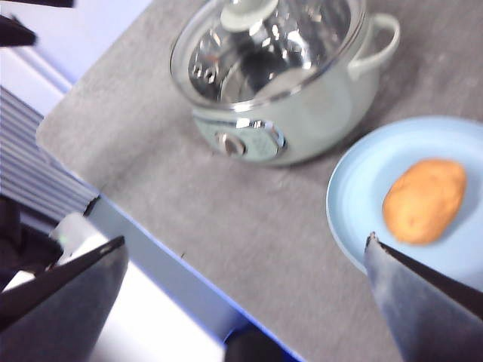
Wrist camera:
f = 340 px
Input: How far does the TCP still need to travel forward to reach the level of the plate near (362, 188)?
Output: 251 millimetres
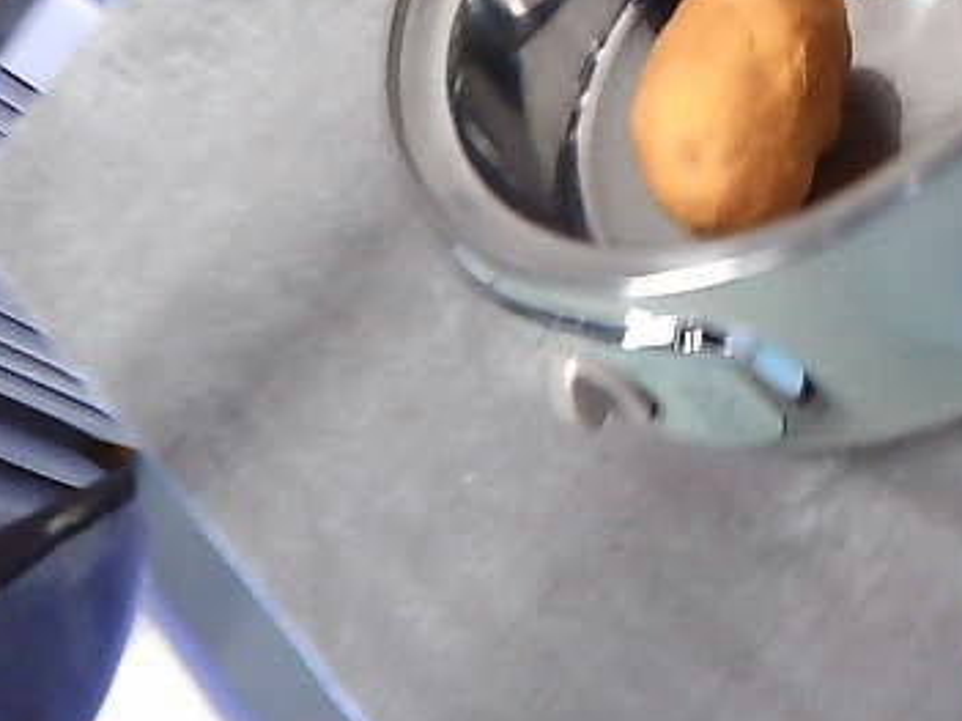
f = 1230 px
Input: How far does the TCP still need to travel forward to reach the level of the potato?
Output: 250 millimetres
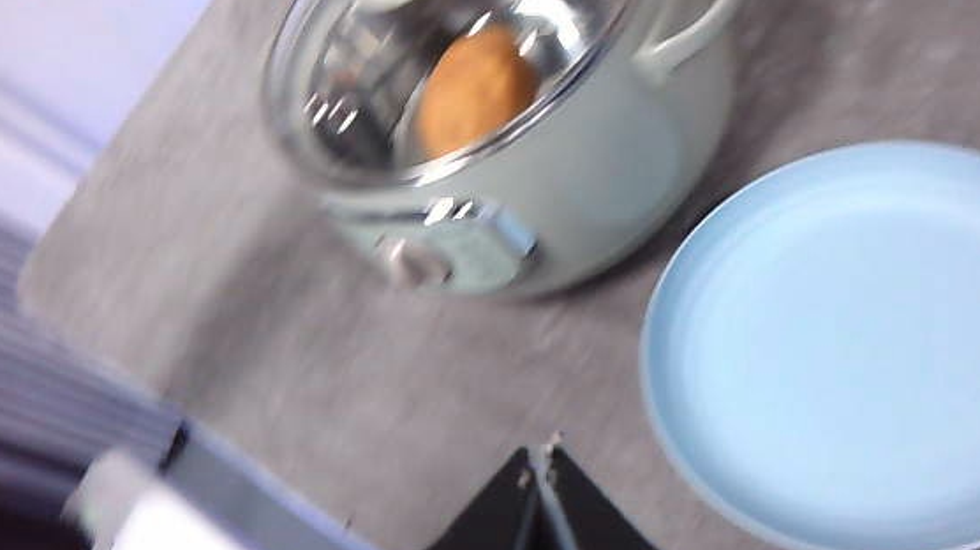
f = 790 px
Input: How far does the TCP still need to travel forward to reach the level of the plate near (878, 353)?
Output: 219 millimetres
